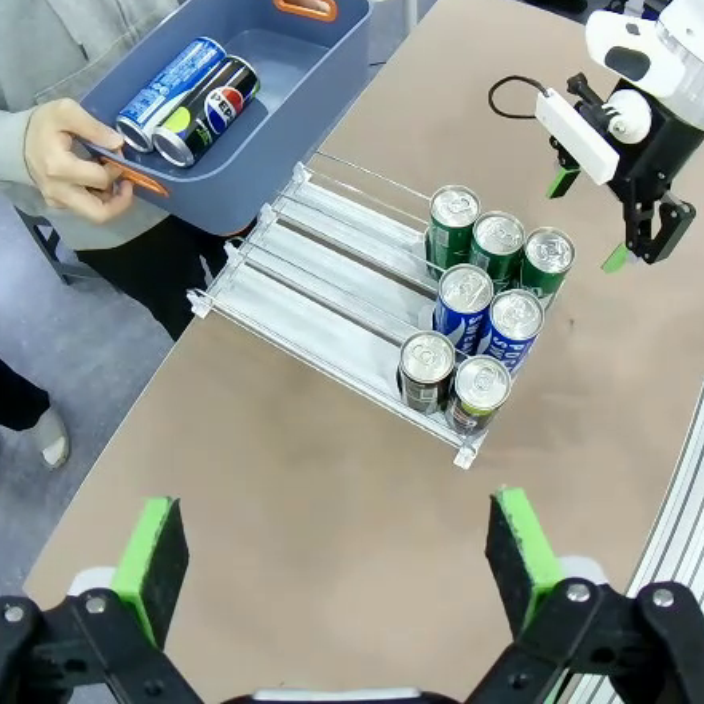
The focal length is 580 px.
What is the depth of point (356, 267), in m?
0.698
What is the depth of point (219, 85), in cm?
51.0
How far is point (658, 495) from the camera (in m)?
0.557
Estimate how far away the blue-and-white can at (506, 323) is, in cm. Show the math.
Physical size ≈ 4.7 cm
Edge pixels: (489, 314), (533, 339)
Size in pixels = √((533 − 489)² + (339 − 314)²) = 51 px
Distance = focal length × physical size ÷ size in pixels = 580 × 4.7 ÷ 51 = 53.5 cm
